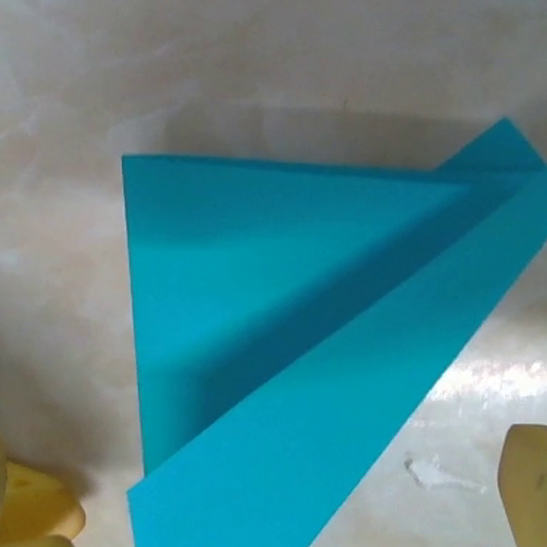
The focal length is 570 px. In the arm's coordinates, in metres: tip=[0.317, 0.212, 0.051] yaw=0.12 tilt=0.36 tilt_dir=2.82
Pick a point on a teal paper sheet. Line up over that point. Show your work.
Teal paper sheet: pixel (309, 296)
Going straight down, the gripper lands at: (285, 391)
Gap right in the picture ≈ 0.002 m
Gap up in the picture ≈ 0.016 m
Picture right, in the arm's axes = (cos(yaw), sin(yaw)) = (cos(0.12), sin(0.12)) = (0.993, 0.120)
Picture up, in the arm's axes = (-sin(yaw), cos(yaw)) = (-0.120, 0.993)
Move = gap right · picture right + gap up · picture up = 0.002 · (0.993, 0.120) + 0.016 · (-0.120, 0.993) = (0.000, 0.016) m
Target = tip + move = (0.317, 0.212) + (0.000, 0.016) = (0.317, 0.228) m
Distance to move = √(0.000² + 0.016²) = 0.016 m
Lined up before the move (within 0.02 m)? 0.016 < 0.02, so yes
